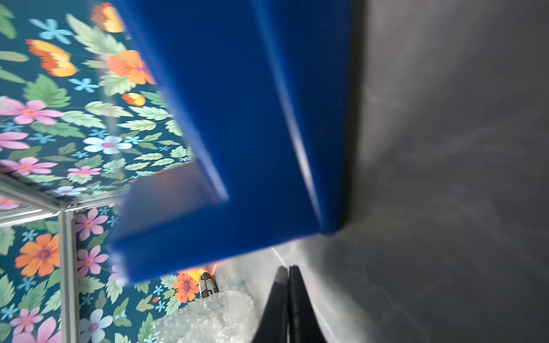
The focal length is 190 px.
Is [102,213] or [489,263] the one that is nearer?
[489,263]

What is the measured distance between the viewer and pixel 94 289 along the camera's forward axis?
65.2 cm

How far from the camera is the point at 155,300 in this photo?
0.71 meters

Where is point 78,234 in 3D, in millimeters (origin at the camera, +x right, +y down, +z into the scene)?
(-721, 221, 681)

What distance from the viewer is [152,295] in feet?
2.32

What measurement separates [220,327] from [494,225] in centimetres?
22.7

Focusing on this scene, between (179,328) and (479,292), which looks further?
(179,328)

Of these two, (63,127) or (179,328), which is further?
(63,127)

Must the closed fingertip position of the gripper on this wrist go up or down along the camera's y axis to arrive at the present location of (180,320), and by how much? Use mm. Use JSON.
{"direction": "down", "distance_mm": 100}

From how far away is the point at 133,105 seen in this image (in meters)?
0.40

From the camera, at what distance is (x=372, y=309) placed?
7.2cm

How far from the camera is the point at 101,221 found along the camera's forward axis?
2.346 ft

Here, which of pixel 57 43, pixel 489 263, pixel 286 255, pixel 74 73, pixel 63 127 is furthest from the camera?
pixel 63 127

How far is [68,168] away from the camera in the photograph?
518 millimetres

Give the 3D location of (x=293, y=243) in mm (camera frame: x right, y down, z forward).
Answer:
(7, 42, 113)

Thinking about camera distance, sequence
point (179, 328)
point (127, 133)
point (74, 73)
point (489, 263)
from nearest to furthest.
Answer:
point (489, 263) < point (179, 328) < point (74, 73) < point (127, 133)

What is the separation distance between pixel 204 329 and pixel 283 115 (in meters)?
0.23

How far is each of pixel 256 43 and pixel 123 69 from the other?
407mm

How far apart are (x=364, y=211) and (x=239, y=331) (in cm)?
18.7

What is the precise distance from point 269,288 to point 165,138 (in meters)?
0.52

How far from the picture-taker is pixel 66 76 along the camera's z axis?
0.31m

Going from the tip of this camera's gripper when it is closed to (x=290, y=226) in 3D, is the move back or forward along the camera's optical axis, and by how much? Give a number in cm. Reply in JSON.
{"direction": "back", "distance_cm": 3.5}

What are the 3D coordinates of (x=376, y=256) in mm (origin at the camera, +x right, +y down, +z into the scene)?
(32, 28, 66)

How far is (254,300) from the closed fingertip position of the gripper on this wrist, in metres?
0.13

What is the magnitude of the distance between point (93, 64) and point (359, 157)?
1.411 feet

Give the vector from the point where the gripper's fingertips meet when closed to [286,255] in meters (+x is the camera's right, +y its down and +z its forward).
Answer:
(0.003, 0.002, 0.027)

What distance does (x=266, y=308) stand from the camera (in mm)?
67
